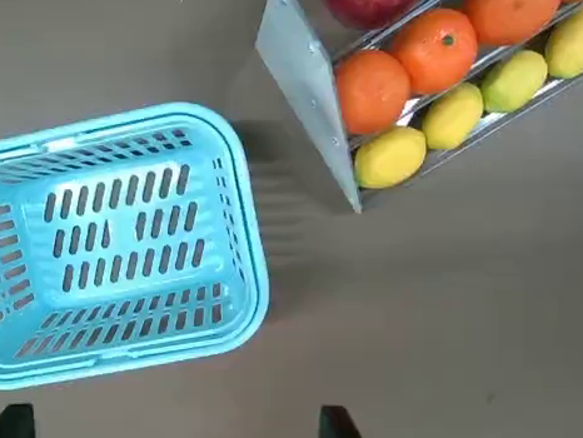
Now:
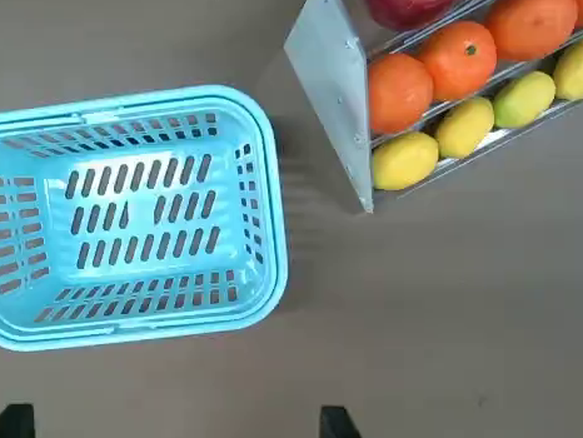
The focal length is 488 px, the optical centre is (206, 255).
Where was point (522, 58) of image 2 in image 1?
[505, 42]
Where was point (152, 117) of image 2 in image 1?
[115, 139]
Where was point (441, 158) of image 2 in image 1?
[429, 151]
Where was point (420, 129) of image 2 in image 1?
[408, 122]
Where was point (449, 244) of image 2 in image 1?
[446, 239]
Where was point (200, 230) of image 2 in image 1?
[185, 244]
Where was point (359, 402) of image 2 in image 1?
[361, 405]
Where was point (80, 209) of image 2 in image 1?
[61, 231]
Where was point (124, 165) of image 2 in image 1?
[101, 183]
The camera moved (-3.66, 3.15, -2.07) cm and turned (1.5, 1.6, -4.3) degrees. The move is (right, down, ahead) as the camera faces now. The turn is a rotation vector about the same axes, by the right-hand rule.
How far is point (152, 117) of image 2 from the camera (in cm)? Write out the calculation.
In image 1: (115, 139)
Lens distortion: small
Corrected for the turn = (115, 139) rotated by (-1.5, -1.6, 4.3) degrees = (110, 145)
Disparity in x = 110 - 152 = -42 px
Pixels from centre = 110 - 206 = -96 px
Depth = (focal length · move right - pixels from centre · move ahead) / disparity = (488 · (-3.66) - (-96) · (-2.07)) / (-42) = (-1786.08 - 198.72) / (-42) = -1984.8 / (-42) = 47.3 cm
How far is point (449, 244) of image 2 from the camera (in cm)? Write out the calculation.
In image 1: (446, 239)
Lens distortion: small
Corrected for the turn = (446, 239) rotated by (-1.5, -1.6, 4.3) degrees = (429, 269)
Disparity in y = 269 - 244 = 25 px
Pixels from centre = 269 - 255 = 14 px
Depth = (focal length · move down - pixels from centre · move ahead) / disparity = (488 · 3.15 - 14 · (-2.07)) / 25 = (1537.2 - (-28.98)) / 25 = 1566.18 / 25 = 62.6 cm
